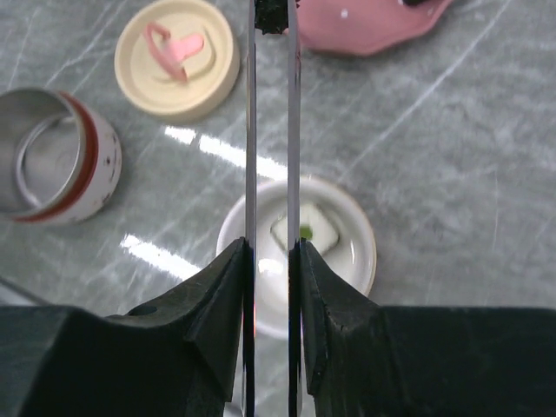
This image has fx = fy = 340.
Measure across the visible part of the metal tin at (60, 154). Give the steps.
True size ≈ 10.8 cm
Endpoints: (60, 93), (60, 222)
Apparent size = 222 − 93 = 129 px
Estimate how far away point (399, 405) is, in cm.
2.9
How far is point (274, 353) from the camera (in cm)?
28.3
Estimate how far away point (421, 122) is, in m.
0.29
